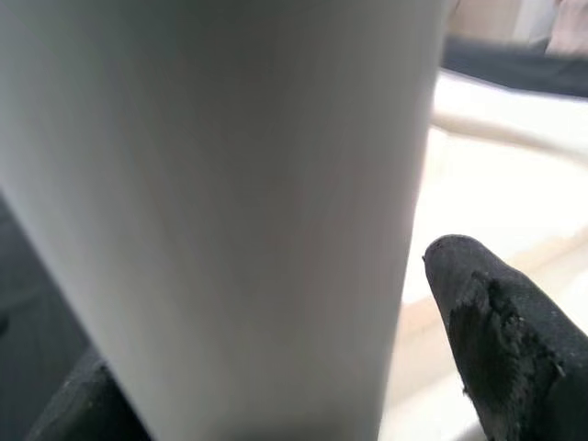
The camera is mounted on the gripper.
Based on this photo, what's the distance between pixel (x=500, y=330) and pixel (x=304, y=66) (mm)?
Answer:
The distance is about 55mm.
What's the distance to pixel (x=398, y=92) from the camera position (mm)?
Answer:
Pixel (x=398, y=92) sits about 46mm away.
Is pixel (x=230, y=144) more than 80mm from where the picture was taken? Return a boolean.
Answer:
false
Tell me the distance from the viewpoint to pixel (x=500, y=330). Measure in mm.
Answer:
Around 65mm.
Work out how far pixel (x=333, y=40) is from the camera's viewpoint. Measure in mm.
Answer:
Somewhere near 39mm.
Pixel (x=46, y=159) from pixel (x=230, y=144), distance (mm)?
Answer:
I get 19mm.
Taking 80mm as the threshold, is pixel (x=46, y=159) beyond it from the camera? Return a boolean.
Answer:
false
